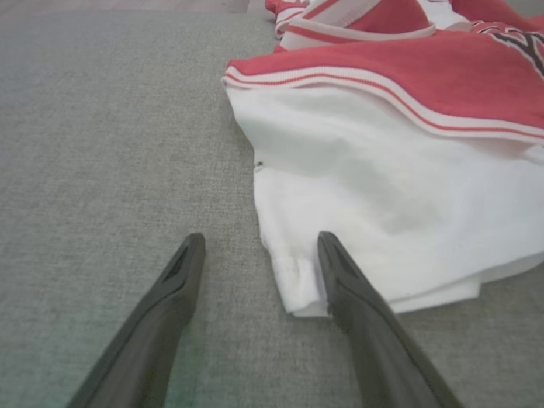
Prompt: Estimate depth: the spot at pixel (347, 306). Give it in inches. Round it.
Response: Roughly 3 in from the viewpoint.

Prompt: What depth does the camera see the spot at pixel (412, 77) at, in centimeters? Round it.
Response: That's 15 cm.

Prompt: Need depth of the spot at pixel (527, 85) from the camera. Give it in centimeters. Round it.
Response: Close to 17 cm.

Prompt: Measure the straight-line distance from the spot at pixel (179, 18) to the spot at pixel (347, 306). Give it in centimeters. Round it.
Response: Around 27 cm, point to point.

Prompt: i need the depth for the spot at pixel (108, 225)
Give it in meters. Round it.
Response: Depth: 0.11 m.

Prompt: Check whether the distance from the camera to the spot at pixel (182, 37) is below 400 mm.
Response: yes

